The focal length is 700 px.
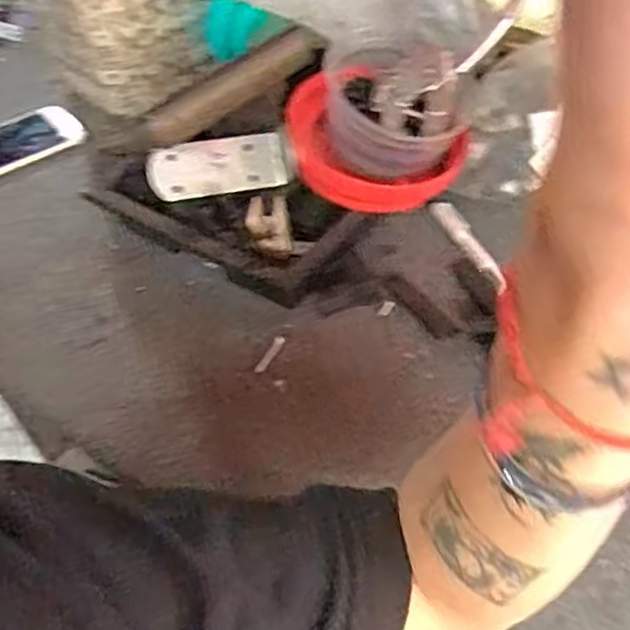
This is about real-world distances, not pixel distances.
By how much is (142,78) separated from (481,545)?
1.924 feet

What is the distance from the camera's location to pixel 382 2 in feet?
1.773

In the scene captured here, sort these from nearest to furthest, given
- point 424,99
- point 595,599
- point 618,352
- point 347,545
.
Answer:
point 618,352, point 347,545, point 595,599, point 424,99

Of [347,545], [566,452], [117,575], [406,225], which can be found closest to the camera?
[566,452]

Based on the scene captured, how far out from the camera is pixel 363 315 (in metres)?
0.507

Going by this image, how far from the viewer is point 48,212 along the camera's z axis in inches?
24.58

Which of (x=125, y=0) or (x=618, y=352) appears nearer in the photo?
(x=618, y=352)

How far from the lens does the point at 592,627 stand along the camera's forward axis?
359mm

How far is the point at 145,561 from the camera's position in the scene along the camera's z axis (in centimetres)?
23.4

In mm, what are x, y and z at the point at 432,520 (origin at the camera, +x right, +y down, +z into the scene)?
(39, 67, 234)

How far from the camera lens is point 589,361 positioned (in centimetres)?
13.5

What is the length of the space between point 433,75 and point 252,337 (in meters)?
0.233

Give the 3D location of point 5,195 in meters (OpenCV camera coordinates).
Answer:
(-0.263, -0.107, 0.642)

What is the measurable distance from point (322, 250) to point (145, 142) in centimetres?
14.9

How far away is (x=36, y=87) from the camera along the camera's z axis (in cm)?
76.7

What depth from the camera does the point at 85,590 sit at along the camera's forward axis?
8.99 inches

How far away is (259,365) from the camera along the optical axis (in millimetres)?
487

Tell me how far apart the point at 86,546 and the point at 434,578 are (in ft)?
0.365

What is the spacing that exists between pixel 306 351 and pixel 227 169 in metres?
0.176

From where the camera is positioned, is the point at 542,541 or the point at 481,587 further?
the point at 481,587

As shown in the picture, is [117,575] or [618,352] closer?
[618,352]

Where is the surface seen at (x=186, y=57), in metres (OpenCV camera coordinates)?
(-0.124, -0.254, 0.687)

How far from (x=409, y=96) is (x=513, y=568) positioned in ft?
1.246
